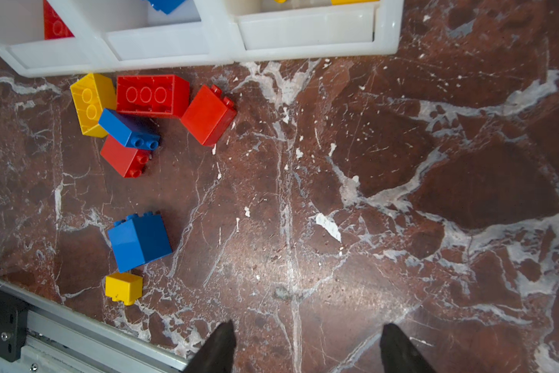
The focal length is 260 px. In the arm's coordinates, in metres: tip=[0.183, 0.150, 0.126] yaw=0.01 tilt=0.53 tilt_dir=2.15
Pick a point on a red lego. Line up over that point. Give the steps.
Red lego: at (209, 114)
Going straight down, the gripper lands at: (347, 248)
Gap right in the picture ≈ -0.113 m
Gap up in the picture ≈ 0.103 m
Picture right, in the arm's axes = (cos(yaw), sin(yaw)) = (cos(0.01), sin(0.01)) = (1.000, 0.010)
Picture up, in the arm's axes = (-sin(yaw), cos(yaw)) = (-0.010, 1.000)
Move = gap right × picture right + gap up × picture up = -0.113 × (1.000, 0.010) + 0.103 × (-0.010, 1.000) = (-0.114, 0.102) m
Goal = tip + move = (0.183, 0.150) + (-0.114, 0.102) = (0.069, 0.252) m
Length of the move = √((-0.114)² + 0.102²) = 0.153 m
Lined up before moving (within 0.02 m)? 0.153 ≥ 0.02, so no
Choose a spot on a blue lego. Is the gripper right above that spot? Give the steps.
Blue lego: at (138, 235)
Going straight down, the gripper lands at: (347, 248)
Gap right in the picture ≈ -0.179 m
Gap up in the picture ≈ 0.007 m
Picture right, in the arm's axes = (cos(yaw), sin(yaw)) = (cos(0.01), sin(0.01)) = (1.000, 0.010)
Picture up, in the arm's axes = (-sin(yaw), cos(yaw)) = (-0.010, 1.000)
Move = gap right × picture right + gap up × picture up = -0.179 × (1.000, 0.010) + 0.007 × (-0.010, 1.000) = (-0.179, 0.005) m
Goal = tip + move = (0.183, 0.150) + (-0.179, 0.005) = (0.004, 0.155) m
Length of the move = √((-0.179)² + 0.005²) = 0.179 m
Lined up (within 0.02 m)? 0.179 ≥ 0.02, so no
